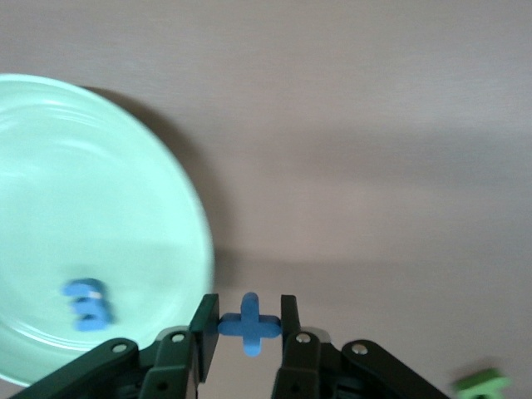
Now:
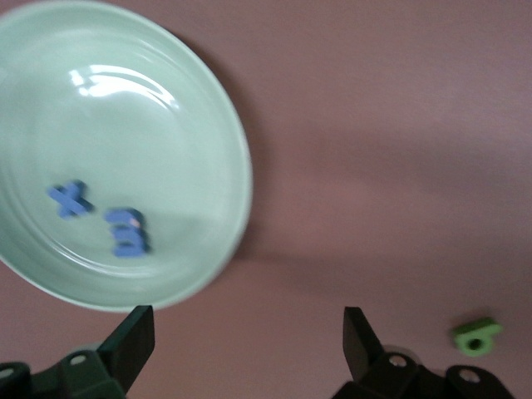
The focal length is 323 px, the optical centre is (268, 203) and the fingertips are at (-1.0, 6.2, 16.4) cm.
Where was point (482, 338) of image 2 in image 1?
[487, 394]
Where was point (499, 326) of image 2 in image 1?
[506, 378]
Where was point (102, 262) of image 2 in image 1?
[66, 337]
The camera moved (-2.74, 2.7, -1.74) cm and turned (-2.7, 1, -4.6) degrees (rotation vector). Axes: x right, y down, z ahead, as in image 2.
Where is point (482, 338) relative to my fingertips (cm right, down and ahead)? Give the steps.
Match in image 1: (487, 394)
Lens distortion: small
Corrected for the turn = (487, 394) rotated by (2.7, -1, 4.6) degrees = (458, 388)
Disparity in y = 388 - 338 = 50 px
Pixels from centre = 388 - 203 = 185 px
Depth = (focal length * move down - pixels from centre * move ahead) / disparity = (323 * 2.7 - 185 * (-1.74)) / 50 = (872.1 - (-321.9)) / 50 = 1194 / 50 = 23.9 cm
Right of the camera ~ 16.0 cm
Down from the camera ~ 10.1 cm
Offset = (right, down, depth) - fingertips = (16.0, 10.1, 23.9) - (-1.0, 6.2, 16.4) = (17.0, 3.9, 7.5) cm
Between the fingers? no
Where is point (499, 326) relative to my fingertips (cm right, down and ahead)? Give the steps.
Match in image 1: (506, 378)
Lens distortion: small
Corrected for the turn = (506, 378) rotated by (2.7, -1, 4.6) degrees = (478, 374)
Disparity in y = 374 - 326 = 48 px
Pixels from centre = 374 - 203 = 171 px
Depth = (focal length * move down - pixels from centre * move ahead) / disparity = (323 * 2.7 - 171 * (-1.74)) / 48 = (872.1 - (-297.54)) / 48 = 1169.64 / 48 = 24.4 cm
Right of the camera ~ 17.7 cm
Down from the camera ~ 9.4 cm
Offset = (right, down, depth) - fingertips = (17.7, 9.4, 24.4) - (-1.0, 6.2, 16.4) = (18.7, 3.2, 8.0) cm
Between the fingers? no
